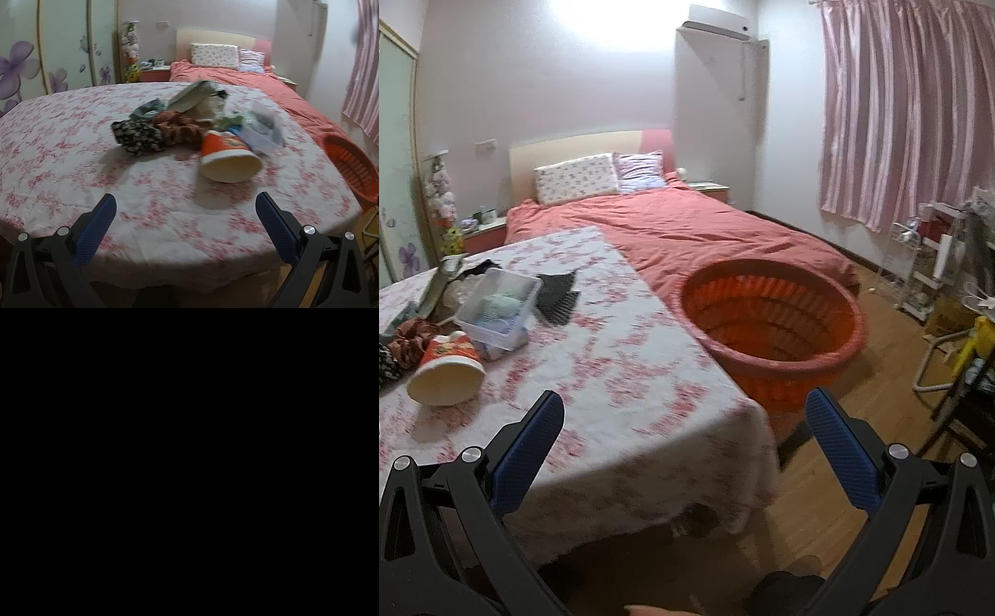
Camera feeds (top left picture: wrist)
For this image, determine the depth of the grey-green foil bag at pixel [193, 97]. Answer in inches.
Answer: Roughly 13.0 in.
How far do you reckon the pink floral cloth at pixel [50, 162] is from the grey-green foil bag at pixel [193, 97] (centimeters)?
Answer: Roughly 30.9 cm.
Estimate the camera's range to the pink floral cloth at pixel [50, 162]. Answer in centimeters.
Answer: Roughly 22.9 cm.
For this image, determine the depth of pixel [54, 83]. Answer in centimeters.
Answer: Roughly 87.4 cm.
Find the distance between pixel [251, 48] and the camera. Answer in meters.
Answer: Roughly 2.066 m.
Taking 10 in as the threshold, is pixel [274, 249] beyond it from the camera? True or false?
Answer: False.
